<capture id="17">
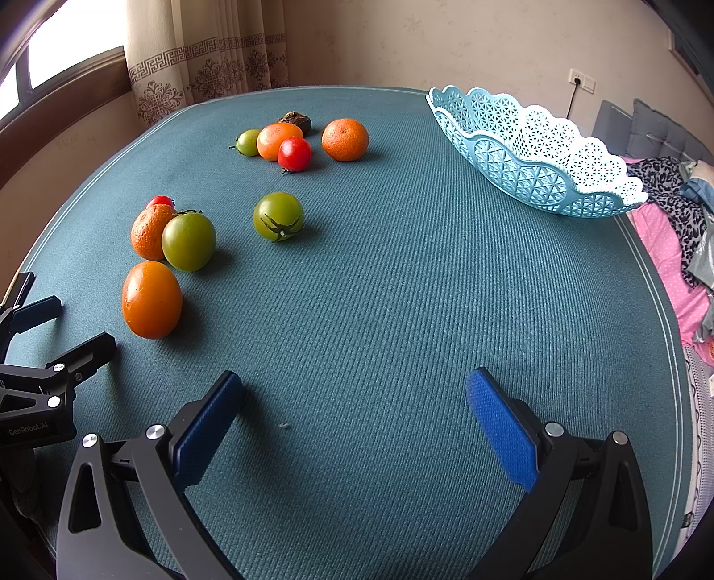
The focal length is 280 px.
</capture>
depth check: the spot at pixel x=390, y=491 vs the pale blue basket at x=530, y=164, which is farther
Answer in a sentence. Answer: Between the pale blue basket at x=530, y=164 and the spot at pixel x=390, y=491, the one that lies farther from the camera is the pale blue basket at x=530, y=164.
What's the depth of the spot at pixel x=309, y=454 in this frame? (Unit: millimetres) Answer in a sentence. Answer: From the lens, the spot at pixel x=309, y=454 is about 94 millimeters away.
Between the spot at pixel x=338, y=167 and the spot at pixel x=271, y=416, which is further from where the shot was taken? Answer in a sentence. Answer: Of the spot at pixel x=271, y=416 and the spot at pixel x=338, y=167, the camera is farther from the spot at pixel x=338, y=167.
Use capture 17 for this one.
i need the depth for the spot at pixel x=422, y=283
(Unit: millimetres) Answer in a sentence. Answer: The spot at pixel x=422, y=283 lies at roughly 138 millimeters from the camera.
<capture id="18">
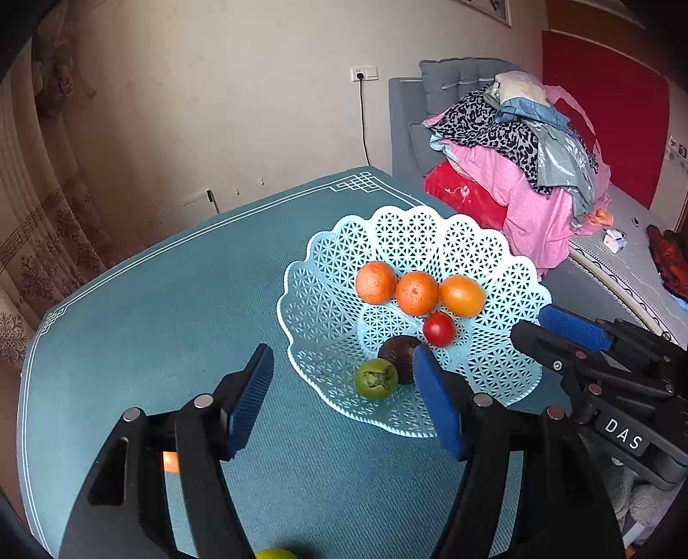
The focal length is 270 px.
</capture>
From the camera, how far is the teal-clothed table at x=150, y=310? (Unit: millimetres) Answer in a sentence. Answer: Measured from the camera, the teal-clothed table at x=150, y=310 is 269 millimeters away.
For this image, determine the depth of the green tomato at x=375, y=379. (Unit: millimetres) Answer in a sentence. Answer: Relative to the camera, the green tomato at x=375, y=379 sits at a depth of 158 millimeters.
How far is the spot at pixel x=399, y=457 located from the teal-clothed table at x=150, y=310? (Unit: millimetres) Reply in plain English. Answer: Straight-line distance, the spot at pixel x=399, y=457 to the teal-clothed table at x=150, y=310: 315 millimeters.
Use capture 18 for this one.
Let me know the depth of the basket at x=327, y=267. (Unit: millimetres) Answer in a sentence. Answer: Seen from the camera, the basket at x=327, y=267 lies at a depth of 242 millimeters.
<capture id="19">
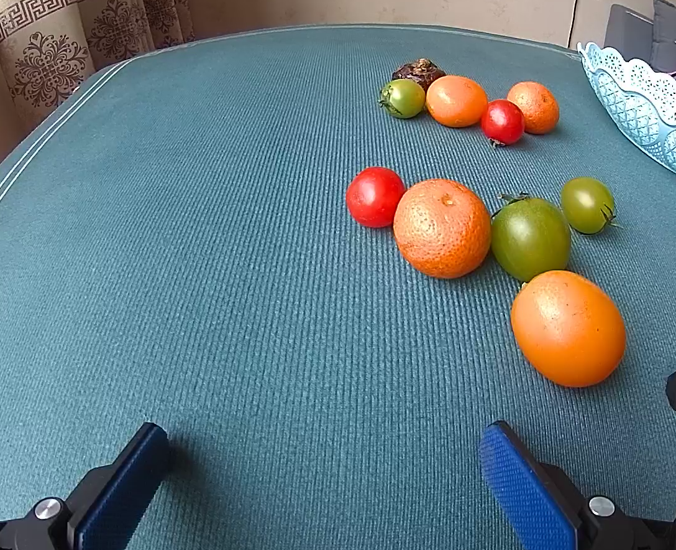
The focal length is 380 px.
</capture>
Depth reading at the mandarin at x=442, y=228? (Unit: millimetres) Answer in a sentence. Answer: Seen from the camera, the mandarin at x=442, y=228 lies at a depth of 130 millimeters.
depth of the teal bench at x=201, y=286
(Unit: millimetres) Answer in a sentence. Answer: The camera depth at the teal bench at x=201, y=286 is 146 millimeters.
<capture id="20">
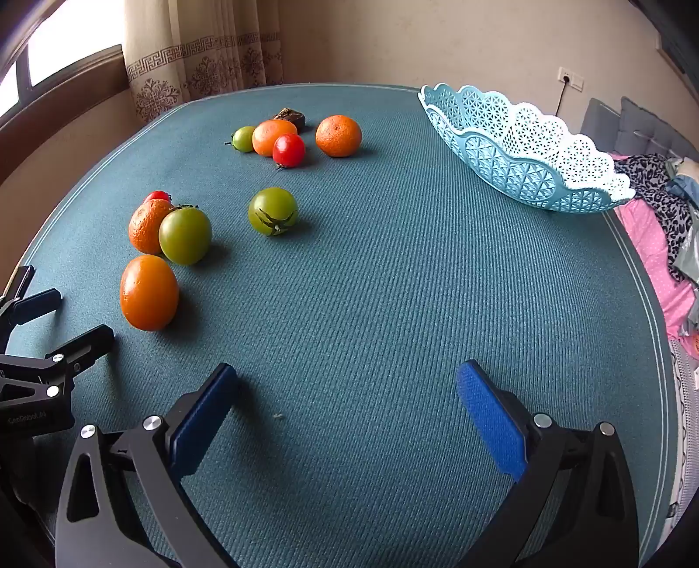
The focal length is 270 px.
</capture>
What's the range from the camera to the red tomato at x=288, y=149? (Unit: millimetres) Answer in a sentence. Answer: The red tomato at x=288, y=149 is at a depth of 189 millimeters.
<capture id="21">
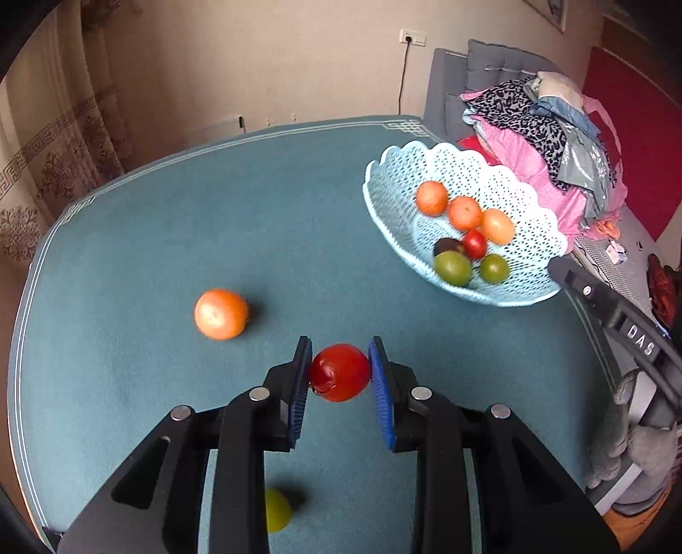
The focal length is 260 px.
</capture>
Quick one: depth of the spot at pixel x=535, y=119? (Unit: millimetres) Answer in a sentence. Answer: Along the camera's viewing axis, the spot at pixel x=535, y=119 is 806 millimeters out.
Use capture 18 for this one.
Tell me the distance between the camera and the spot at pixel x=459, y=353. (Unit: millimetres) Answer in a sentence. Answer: The spot at pixel x=459, y=353 sits 202 millimeters from the camera.
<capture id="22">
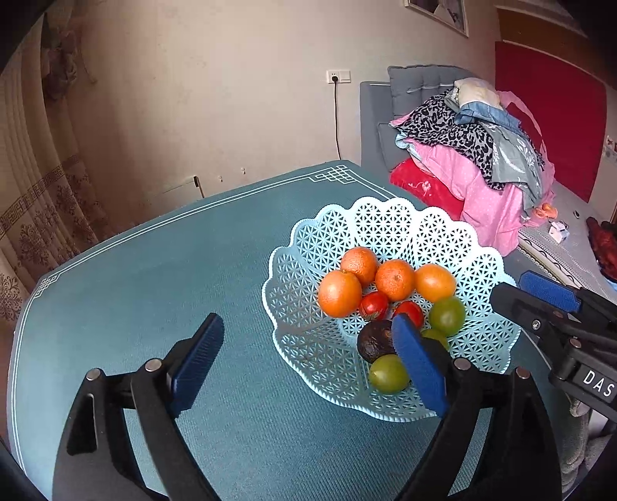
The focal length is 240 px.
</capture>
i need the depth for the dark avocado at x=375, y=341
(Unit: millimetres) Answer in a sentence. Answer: Seen from the camera, the dark avocado at x=375, y=341 lies at a depth of 158 millimeters.
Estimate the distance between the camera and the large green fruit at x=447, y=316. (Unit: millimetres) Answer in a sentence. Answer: The large green fruit at x=447, y=316 sits 165 millimeters from the camera.
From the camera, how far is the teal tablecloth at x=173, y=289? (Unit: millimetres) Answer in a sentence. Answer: In camera coordinates, the teal tablecloth at x=173, y=289 has a depth of 249 millimeters.
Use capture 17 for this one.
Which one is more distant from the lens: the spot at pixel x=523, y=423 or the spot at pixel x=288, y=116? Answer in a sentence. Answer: Checking the spot at pixel x=523, y=423 against the spot at pixel x=288, y=116, the farther from the camera turns out to be the spot at pixel x=288, y=116.
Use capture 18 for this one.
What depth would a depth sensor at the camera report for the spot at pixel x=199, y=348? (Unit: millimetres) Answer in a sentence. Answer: Relative to the camera, the spot at pixel x=199, y=348 sits at a depth of 230 millimeters.
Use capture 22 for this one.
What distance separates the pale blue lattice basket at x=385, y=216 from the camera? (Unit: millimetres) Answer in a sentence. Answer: The pale blue lattice basket at x=385, y=216 lies at roughly 249 millimeters from the camera.
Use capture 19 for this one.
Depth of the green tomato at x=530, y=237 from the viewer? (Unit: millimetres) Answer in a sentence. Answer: The range from the camera to the green tomato at x=530, y=237 is 130 millimeters.
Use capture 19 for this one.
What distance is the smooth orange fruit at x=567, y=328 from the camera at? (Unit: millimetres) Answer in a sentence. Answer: The estimated depth of the smooth orange fruit at x=567, y=328 from the camera is 103 millimeters.
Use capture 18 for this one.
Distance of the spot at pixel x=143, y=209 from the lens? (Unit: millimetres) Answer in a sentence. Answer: Seen from the camera, the spot at pixel x=143, y=209 lies at a depth of 1009 millimeters.
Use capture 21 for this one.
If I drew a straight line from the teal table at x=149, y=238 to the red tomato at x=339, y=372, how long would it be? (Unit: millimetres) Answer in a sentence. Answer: The Euclidean distance from the teal table at x=149, y=238 to the red tomato at x=339, y=372 measures 274 millimeters.
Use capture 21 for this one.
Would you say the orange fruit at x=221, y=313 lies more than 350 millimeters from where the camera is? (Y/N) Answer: N
